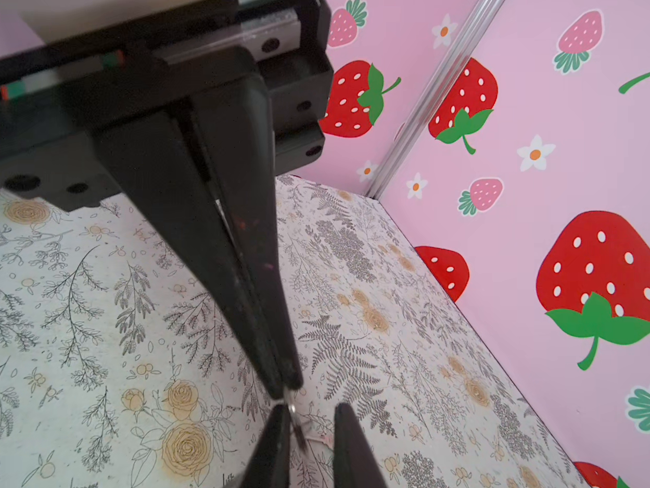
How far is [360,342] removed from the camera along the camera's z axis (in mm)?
479

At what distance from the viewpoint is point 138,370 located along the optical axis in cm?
30.6

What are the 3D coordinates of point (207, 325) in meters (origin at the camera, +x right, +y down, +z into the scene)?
(-0.126, 0.082, 0.375)

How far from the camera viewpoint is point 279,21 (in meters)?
0.101

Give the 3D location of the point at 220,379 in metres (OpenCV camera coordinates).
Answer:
(-0.101, 0.121, 0.339)

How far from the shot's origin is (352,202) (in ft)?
2.713

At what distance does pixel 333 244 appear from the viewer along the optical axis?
0.638 meters

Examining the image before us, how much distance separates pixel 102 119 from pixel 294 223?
1.761 feet

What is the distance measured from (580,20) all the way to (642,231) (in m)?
0.363

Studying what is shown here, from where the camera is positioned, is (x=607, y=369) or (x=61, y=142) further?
(x=607, y=369)

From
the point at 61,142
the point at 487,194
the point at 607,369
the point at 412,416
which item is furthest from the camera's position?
the point at 487,194

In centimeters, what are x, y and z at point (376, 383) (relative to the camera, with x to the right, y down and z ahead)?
(6.1, 15.9, 43.9)

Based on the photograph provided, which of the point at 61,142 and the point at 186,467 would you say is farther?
the point at 186,467

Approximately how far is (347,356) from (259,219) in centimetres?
38.3

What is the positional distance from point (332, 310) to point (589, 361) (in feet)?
1.308

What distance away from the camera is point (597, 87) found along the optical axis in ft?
1.921

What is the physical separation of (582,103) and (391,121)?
38.1 cm

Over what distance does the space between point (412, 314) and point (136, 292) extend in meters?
0.420

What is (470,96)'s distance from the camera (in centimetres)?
77.7

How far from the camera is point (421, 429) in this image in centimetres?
42.2

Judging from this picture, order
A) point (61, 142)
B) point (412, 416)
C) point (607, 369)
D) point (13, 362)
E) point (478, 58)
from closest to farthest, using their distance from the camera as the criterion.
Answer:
point (61, 142) < point (13, 362) < point (412, 416) < point (607, 369) < point (478, 58)

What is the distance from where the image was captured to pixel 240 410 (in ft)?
1.075

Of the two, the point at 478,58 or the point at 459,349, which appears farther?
the point at 478,58
